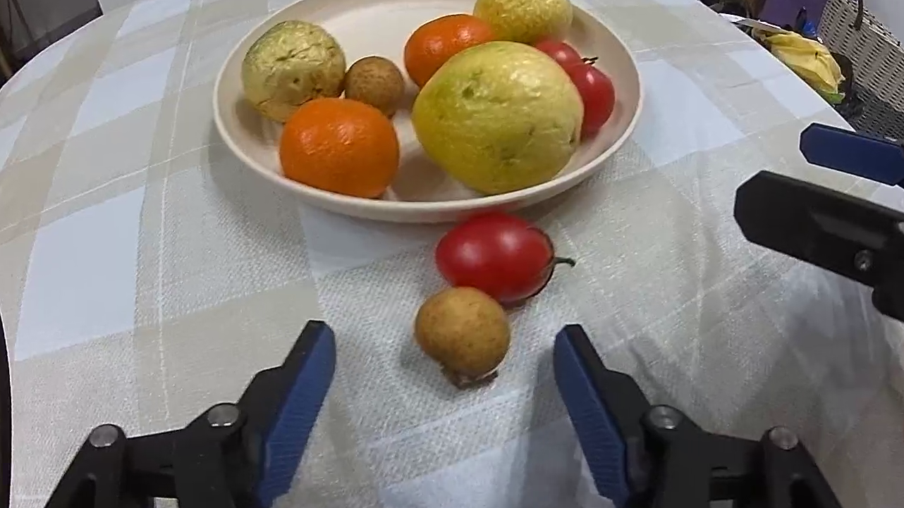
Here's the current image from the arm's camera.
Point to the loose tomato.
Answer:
(495, 256)
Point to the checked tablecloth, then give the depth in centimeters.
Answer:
(102, 234), 17.9 cm
